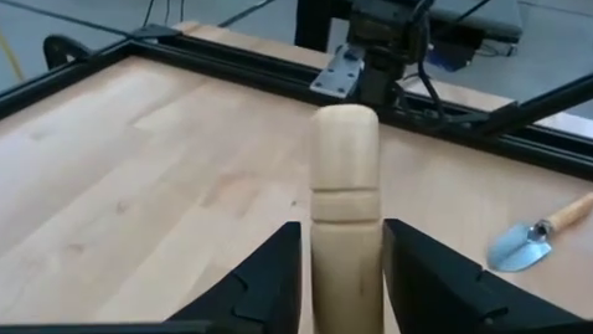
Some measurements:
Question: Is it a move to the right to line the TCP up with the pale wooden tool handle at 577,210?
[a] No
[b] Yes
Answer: [b]

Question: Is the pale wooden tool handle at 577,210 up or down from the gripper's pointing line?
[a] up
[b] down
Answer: [b]

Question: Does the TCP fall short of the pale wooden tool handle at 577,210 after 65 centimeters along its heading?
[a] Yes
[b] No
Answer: [b]

